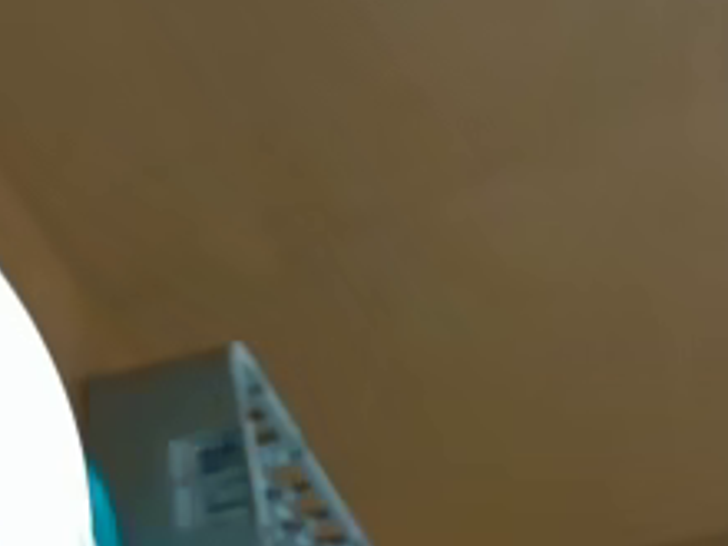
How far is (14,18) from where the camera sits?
0.599m

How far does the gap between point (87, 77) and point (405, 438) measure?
1.643ft

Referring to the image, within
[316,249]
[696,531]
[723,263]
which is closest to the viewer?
[316,249]

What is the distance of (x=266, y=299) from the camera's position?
2.718 feet

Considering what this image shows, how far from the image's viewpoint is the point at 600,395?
102.2 centimetres

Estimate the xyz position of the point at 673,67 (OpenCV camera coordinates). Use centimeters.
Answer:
(18.6, -12.8, 74.7)

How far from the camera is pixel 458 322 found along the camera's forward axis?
900mm

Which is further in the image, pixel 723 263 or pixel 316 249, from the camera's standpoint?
pixel 723 263

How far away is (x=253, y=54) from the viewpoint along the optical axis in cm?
66.0

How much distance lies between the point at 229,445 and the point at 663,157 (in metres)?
0.370

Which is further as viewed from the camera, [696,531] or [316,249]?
[696,531]

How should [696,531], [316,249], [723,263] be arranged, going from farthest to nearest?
[696,531]
[723,263]
[316,249]

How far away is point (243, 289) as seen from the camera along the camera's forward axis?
0.816 meters

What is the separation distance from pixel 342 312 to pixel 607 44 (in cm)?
27.5

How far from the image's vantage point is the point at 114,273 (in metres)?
0.768

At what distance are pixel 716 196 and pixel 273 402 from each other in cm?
35.1

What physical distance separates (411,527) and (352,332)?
1.144ft

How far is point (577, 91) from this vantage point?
746mm

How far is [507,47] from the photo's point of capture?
0.704m

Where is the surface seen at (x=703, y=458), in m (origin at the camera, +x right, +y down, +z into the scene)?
(0.317, 0.181, 1.149)

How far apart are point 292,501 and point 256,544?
0.263 metres

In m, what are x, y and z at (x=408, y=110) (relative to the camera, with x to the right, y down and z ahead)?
(0.024, -0.104, 0.724)
